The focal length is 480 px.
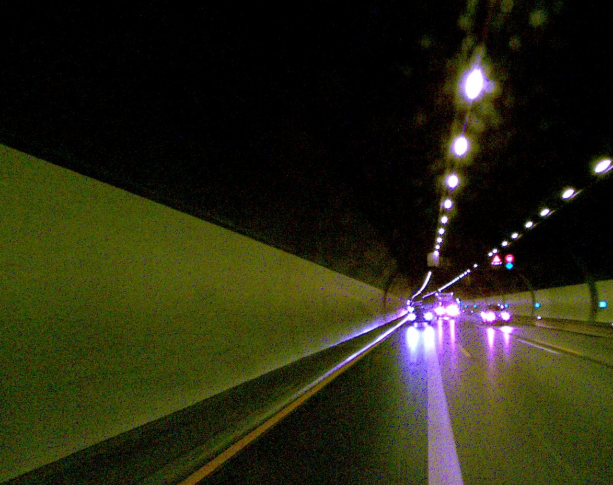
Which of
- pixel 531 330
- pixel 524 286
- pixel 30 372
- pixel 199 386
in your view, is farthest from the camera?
pixel 524 286

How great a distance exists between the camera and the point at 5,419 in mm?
4958

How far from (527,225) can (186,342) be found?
31280 millimetres

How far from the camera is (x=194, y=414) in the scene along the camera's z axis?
7.60 meters

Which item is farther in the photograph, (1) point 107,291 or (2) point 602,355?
(2) point 602,355

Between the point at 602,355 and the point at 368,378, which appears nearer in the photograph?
the point at 368,378

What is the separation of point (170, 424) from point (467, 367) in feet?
25.3

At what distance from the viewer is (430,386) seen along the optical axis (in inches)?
361

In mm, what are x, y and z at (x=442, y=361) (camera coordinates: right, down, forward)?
(4065, 3481, 13426)

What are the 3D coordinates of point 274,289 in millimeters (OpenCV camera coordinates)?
(-690, 1214, 12822)

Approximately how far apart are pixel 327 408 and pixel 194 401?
6.78 ft

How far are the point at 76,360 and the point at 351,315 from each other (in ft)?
62.3

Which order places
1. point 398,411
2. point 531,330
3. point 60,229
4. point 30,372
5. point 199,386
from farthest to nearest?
point 531,330
point 199,386
point 398,411
point 60,229
point 30,372

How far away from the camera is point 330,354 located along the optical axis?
15716 millimetres

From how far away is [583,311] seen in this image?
34.0 metres

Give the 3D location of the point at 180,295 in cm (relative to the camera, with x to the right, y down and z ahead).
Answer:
(-188, 89, 831)

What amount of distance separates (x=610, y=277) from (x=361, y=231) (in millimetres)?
20040

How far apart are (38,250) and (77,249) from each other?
0.54 meters

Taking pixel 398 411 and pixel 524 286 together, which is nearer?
pixel 398 411

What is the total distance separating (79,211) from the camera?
6172mm

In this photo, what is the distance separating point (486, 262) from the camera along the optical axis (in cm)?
4751

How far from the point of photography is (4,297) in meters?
5.27

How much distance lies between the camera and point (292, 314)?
1429cm
